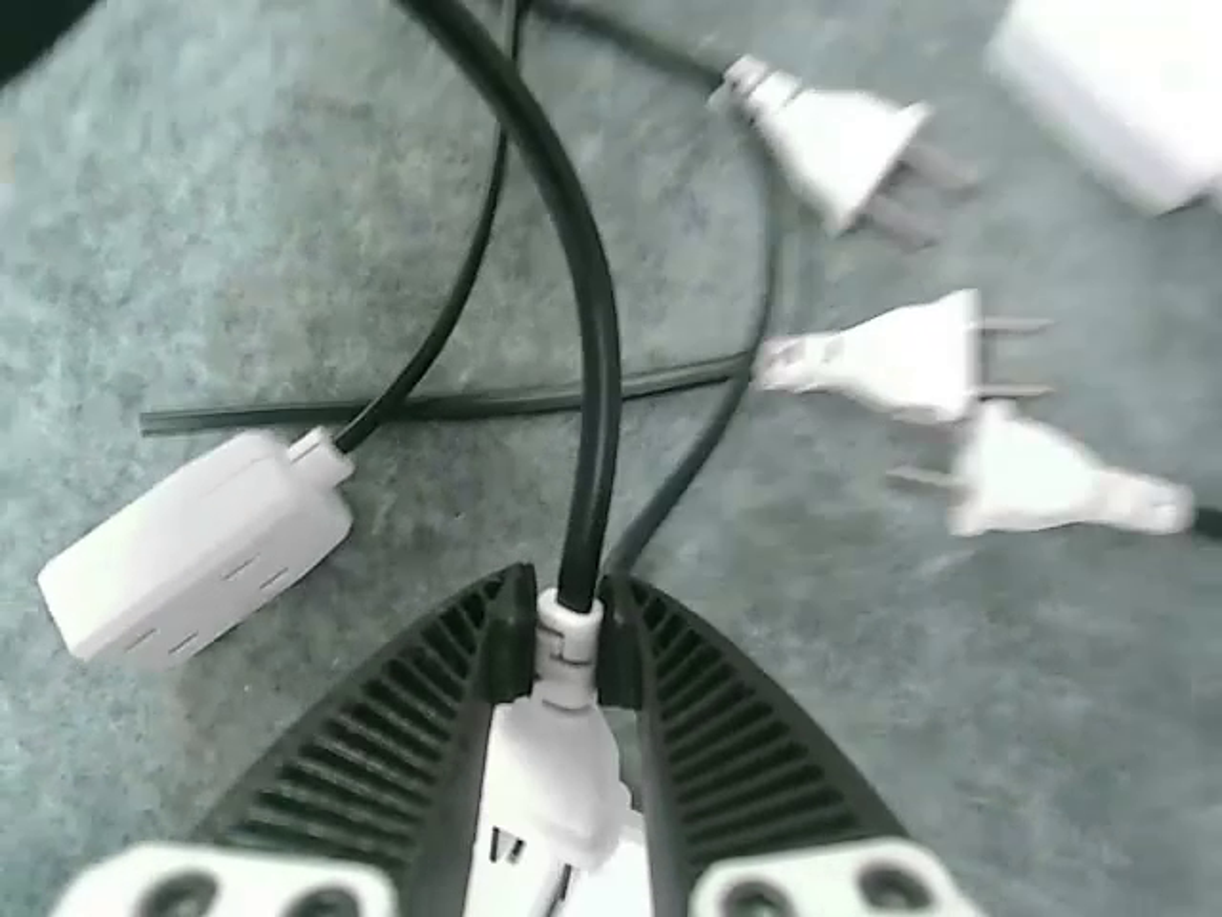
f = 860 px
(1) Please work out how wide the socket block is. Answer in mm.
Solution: 32 mm, roughly.
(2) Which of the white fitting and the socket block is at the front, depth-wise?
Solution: The white fitting sits closer.
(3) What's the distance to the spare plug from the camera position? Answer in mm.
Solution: Somewhere near 161 mm.
